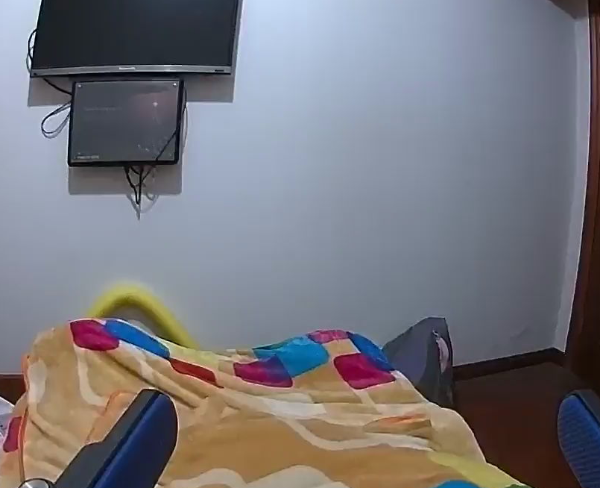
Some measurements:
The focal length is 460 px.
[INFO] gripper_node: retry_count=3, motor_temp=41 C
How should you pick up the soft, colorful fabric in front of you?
Pinch a raised fold and lift gently.

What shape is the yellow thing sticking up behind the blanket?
A curved arch.

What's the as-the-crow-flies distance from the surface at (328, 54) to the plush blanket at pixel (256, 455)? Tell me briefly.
It's about 1.46 m.

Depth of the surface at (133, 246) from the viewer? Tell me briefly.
Close to 1.54 m.

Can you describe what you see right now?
A colorful blanket is spread out in front of a plain pale wall with a TV and a smaller black panel mounted on it, and a grey bag sits to the right.

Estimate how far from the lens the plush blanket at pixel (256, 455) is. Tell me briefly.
0.53 m or so.

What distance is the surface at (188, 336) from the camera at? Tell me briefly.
Approximately 1.63 m.

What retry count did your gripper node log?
The logged retry count was 3.

